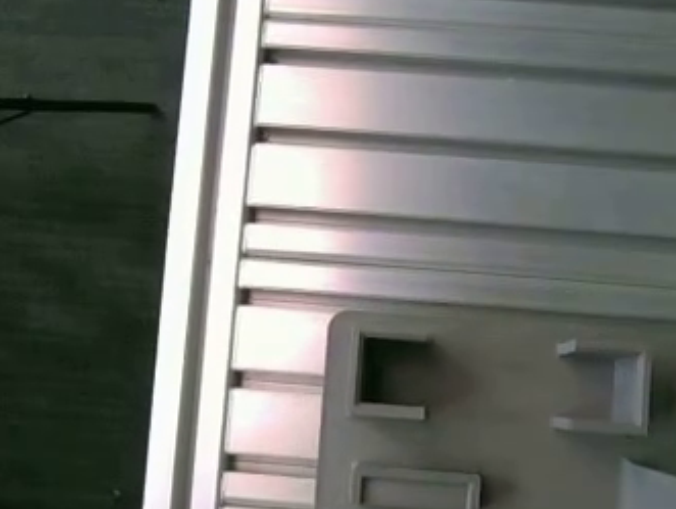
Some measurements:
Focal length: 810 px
Where along the depth axis is the ribbed aluminium table at (x=591, y=101), counting from the camera?
I'd say 39.6cm.
The surface at (x=672, y=123) is how far from the grey holder plate at (x=550, y=448)?
Somewhere around 16.8cm.
How much farther away does the surface at (x=33, y=344) sit than the surface at (x=242, y=399)?
Around 86.8cm, I think.
Straight-line distance, the surface at (x=397, y=330) to the ribbed aluminium table at (x=591, y=101)?
Roughly 14.6cm.
